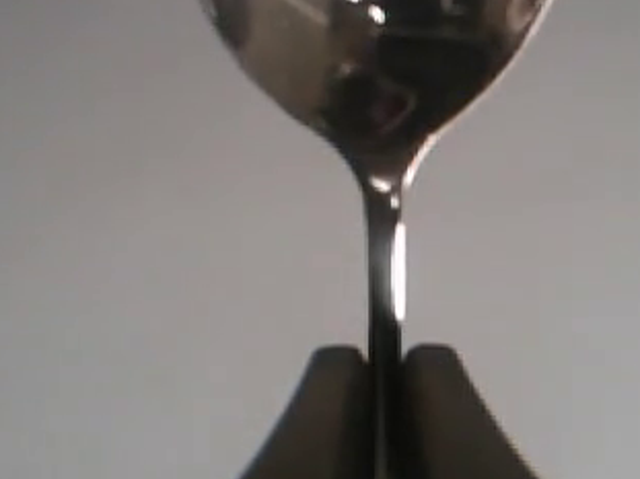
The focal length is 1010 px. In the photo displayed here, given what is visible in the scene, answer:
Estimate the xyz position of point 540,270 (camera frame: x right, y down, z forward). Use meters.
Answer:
(0.149, 0.021, 0.682)

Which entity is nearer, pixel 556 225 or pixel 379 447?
pixel 379 447

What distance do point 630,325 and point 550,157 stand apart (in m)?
0.123

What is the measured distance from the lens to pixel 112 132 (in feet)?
2.447

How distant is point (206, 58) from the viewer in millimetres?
729

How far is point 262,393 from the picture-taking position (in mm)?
726

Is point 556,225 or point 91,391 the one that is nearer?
point 556,225

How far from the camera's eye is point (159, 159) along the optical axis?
739 millimetres

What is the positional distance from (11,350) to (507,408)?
360 mm

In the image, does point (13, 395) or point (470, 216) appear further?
point (13, 395)

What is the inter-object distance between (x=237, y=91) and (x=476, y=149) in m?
0.176

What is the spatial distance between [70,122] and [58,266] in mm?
106

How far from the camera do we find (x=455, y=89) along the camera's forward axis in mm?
109

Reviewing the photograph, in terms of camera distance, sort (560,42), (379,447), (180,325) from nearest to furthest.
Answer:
(379,447) < (560,42) < (180,325)

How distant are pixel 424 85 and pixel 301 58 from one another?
14mm

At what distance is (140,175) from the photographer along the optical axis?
2.435 ft

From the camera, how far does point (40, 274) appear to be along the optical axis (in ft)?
2.492

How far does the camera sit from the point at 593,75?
0.669 metres

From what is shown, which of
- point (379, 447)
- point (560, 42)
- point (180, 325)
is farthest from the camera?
point (180, 325)

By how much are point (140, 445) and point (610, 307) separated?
1.124 ft

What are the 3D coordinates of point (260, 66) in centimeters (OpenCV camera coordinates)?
(-0.6, -1.9, 10.9)

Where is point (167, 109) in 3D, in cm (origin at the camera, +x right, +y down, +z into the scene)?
(-11.1, -9.4, 73.7)

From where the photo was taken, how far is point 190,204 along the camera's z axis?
28.95 inches
